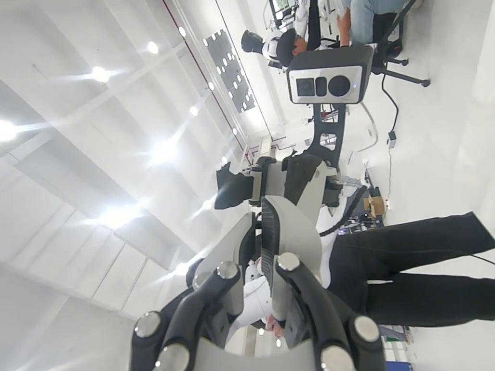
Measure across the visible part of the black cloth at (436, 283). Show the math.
Real size ≈ 34.4 cm
Edge pixels: (432, 218), (439, 325)
Apparent size = sqrt((439 - 432)^2 + (325 - 218)^2) = 107 px
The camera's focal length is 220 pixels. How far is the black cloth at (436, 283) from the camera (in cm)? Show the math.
Depth = focal length * real size / apparent size = 220 * 34.4 / 107 = 70.7 cm
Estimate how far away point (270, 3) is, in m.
5.126
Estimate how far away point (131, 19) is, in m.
4.646
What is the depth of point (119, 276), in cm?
409.3
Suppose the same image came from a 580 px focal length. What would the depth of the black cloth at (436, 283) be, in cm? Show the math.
Depth = focal length * real size / apparent size = 580 * 34.4 / 107 = 186.5 cm
